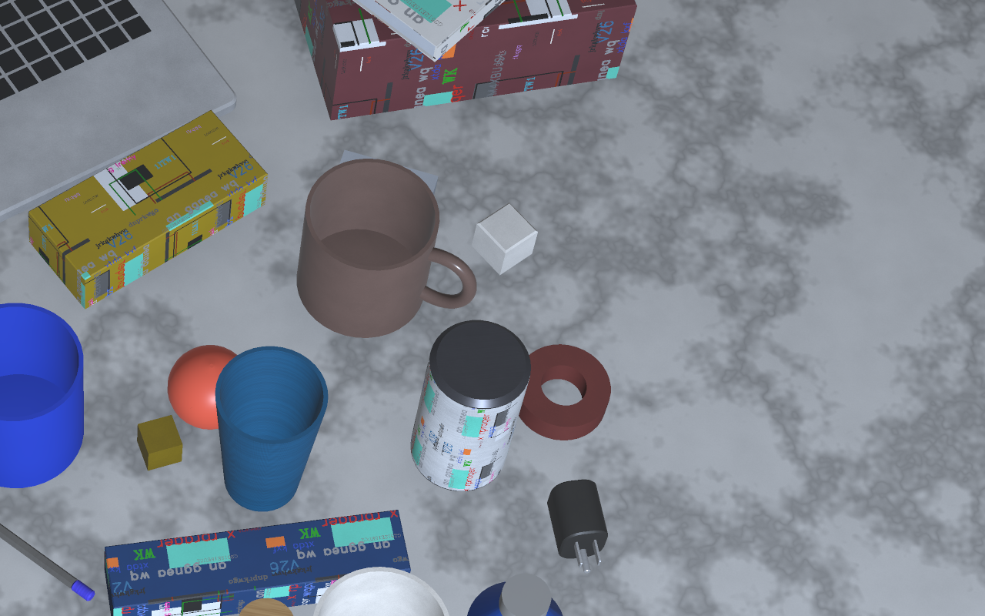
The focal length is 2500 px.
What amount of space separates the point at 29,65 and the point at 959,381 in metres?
0.710

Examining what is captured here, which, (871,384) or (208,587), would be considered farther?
(871,384)

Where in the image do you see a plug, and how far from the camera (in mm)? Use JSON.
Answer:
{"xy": [578, 520], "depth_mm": 1650}

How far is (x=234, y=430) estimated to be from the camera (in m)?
1.566

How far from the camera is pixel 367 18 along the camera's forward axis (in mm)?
1784

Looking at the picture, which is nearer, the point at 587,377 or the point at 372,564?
the point at 372,564

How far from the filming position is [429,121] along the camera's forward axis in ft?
6.081

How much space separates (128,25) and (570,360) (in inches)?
16.51

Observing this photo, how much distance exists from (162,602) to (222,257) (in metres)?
0.287

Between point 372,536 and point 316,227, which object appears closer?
point 372,536

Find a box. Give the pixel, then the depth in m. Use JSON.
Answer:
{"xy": [147, 209], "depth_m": 1.732}

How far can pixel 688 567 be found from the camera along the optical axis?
168.7cm

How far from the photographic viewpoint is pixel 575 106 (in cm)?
187.9

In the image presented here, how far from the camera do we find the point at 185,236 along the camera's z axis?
1748 millimetres

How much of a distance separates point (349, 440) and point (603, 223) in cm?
26.5

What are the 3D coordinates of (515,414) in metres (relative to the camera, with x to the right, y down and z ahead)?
(0.015, 0.069, 1.630)

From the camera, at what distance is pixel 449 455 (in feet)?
5.414

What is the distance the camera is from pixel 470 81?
1.848 meters

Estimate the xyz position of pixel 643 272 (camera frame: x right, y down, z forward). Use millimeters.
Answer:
(109, -25, 1808)
